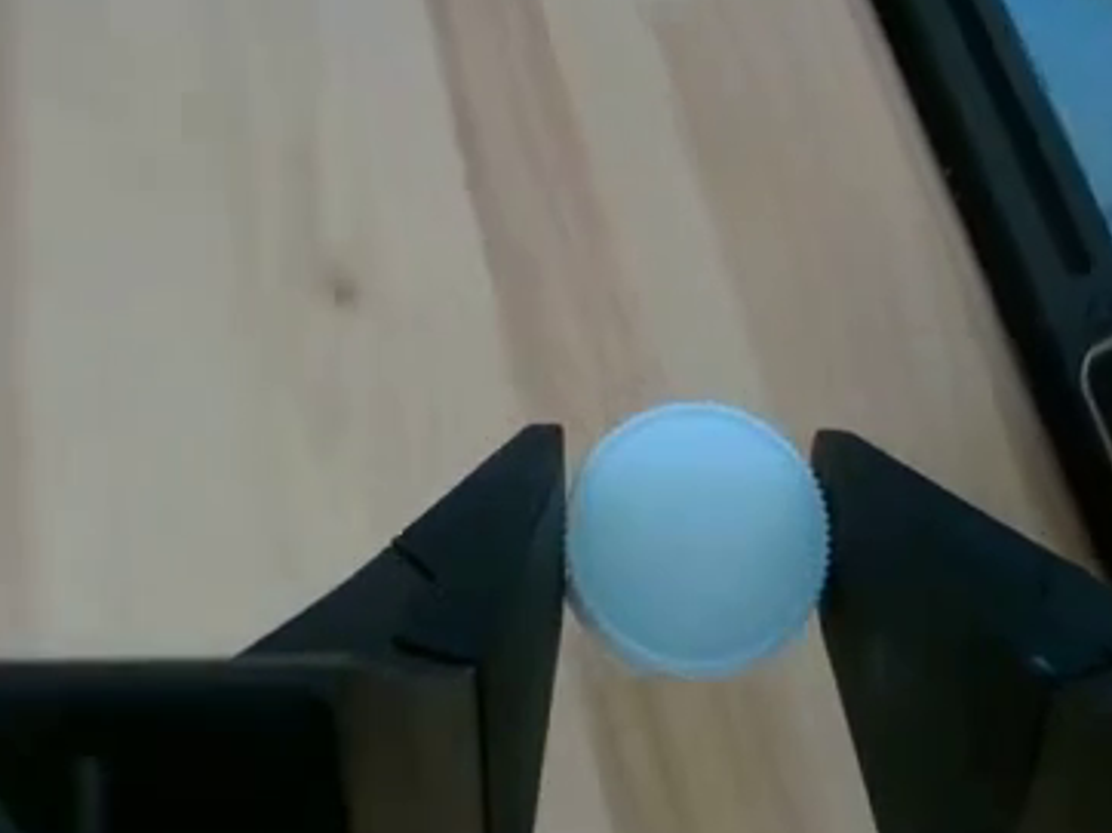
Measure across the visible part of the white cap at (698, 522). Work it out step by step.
Real size ~ 2.6 cm
Edges: (698, 404), (698, 677)
Size in pixels = 677 - 404 = 273 px
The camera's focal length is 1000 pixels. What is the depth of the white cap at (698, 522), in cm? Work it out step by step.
Distance = focal length * real size / size in pixels = 1000 * 2.6 / 273 = 9.5 cm
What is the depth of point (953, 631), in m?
0.07
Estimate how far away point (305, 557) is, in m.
0.18
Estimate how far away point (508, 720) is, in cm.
7.5
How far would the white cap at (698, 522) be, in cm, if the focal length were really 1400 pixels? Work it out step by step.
Distance = focal length * real size / size in pixels = 1400 * 2.6 / 273 = 13.3 cm
